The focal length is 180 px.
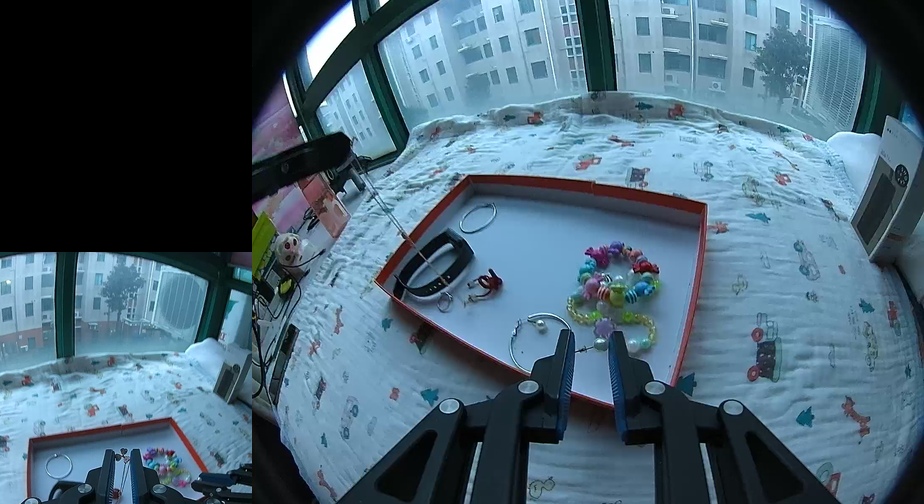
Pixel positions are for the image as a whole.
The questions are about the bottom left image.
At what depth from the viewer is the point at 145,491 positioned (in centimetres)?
6.6

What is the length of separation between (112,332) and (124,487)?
477 millimetres

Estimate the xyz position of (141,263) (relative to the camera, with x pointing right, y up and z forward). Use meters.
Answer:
(0.051, 0.382, 0.491)

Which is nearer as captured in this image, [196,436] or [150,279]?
[196,436]

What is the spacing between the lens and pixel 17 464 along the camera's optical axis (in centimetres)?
25.2

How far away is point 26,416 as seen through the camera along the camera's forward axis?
35.8 centimetres

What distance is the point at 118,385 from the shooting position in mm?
506

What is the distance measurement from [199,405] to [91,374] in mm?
332

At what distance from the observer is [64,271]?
1.243ft

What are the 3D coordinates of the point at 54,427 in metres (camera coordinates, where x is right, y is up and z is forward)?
(-0.153, -0.102, 0.344)

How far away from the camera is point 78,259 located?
0.402 m

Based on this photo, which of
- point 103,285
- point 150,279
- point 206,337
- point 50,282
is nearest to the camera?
point 50,282

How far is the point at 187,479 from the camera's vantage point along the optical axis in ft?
0.861

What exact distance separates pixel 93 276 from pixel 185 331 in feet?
1.533

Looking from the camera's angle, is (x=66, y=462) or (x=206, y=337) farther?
(x=206, y=337)

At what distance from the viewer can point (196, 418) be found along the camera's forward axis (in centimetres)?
42.2

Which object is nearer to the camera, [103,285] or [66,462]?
[66,462]

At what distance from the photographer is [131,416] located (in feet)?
1.322

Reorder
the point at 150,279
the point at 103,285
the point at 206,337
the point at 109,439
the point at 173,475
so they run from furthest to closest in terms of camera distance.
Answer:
the point at 206,337 → the point at 150,279 → the point at 103,285 → the point at 109,439 → the point at 173,475

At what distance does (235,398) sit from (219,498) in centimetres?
45.0

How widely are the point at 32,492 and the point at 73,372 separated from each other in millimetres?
362

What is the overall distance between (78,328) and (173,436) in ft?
1.333

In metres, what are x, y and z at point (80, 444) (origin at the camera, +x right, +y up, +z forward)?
(-0.089, -0.126, 0.317)
